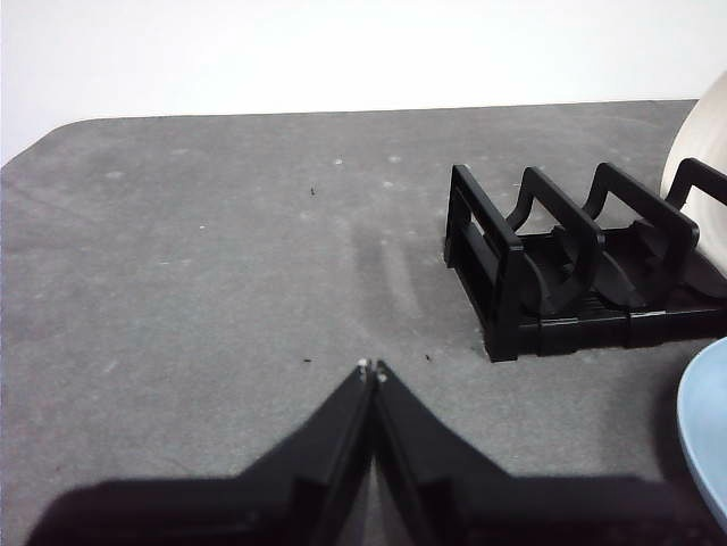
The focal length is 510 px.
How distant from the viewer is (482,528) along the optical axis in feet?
0.169

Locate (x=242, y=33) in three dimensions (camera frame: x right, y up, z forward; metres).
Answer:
(-0.176, 0.326, 0.703)

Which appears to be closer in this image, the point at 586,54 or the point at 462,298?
the point at 462,298

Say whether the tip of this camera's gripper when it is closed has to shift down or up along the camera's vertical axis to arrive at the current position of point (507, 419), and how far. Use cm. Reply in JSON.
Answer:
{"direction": "down", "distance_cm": 4.9}

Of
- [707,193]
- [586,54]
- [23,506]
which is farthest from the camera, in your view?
[586,54]

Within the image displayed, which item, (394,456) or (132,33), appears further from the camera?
(132,33)

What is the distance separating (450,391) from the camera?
28.7 cm

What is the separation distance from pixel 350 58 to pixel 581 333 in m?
0.563

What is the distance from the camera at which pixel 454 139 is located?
0.645 meters

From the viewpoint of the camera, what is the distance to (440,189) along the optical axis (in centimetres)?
51.8

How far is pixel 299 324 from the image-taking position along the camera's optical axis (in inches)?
13.26

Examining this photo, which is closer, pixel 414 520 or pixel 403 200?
pixel 414 520

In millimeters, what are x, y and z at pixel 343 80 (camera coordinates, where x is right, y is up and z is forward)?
(-41, 279, 745)

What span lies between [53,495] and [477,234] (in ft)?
0.911

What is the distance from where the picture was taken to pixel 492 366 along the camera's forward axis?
0.304 metres

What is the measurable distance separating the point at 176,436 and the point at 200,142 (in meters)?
0.461

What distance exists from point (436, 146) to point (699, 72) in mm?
471

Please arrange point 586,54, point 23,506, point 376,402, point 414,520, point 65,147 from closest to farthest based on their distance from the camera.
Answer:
point 414,520
point 376,402
point 23,506
point 65,147
point 586,54

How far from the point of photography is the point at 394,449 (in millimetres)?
89

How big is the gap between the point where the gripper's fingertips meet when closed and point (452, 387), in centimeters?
16.8

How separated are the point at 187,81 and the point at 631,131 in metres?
0.600

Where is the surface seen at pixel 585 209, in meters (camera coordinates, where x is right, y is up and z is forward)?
(0.162, 0.049, 0.394)

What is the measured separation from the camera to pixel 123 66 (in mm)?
710

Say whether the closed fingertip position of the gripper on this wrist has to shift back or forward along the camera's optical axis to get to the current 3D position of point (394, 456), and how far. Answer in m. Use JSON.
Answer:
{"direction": "back", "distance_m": 0.043}

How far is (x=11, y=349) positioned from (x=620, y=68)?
2.702 ft

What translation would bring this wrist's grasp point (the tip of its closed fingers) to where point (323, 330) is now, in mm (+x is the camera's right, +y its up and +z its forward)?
(-31, -10, 200)

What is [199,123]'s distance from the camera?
70.7cm
